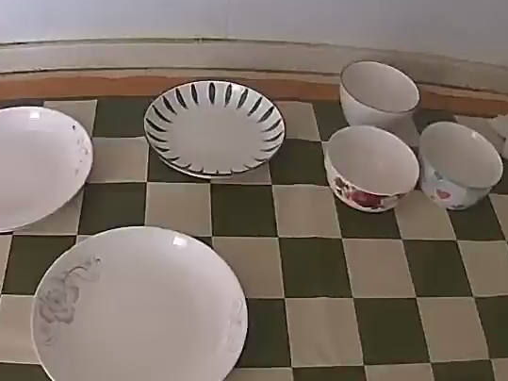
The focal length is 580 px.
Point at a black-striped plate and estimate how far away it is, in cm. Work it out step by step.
Location: (212, 127)
Endpoints: (143, 129), (285, 129)
Span in pixels = 285 - 143 = 142 px
True span: about 18.5 cm
Depth = focal length * true span / span in pixels = 580 * 18.5 / 142 = 75.6 cm
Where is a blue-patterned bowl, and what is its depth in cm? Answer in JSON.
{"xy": [458, 166], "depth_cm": 70.2}
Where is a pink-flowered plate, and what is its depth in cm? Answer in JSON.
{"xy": [12, 166], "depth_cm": 73.0}
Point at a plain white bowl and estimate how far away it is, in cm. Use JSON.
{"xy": [378, 98], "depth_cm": 77.3}
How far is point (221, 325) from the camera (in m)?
0.576
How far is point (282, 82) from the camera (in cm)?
83.1
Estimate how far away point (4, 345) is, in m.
0.583
